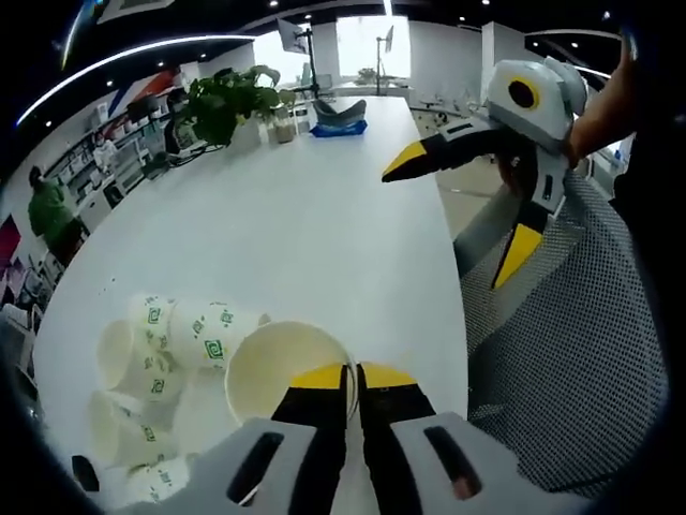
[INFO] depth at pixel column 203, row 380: 171 mm
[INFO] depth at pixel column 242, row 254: 295 mm
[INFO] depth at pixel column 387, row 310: 226 mm
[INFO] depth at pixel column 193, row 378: 171 mm
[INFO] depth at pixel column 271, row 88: 514 mm
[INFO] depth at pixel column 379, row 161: 480 mm
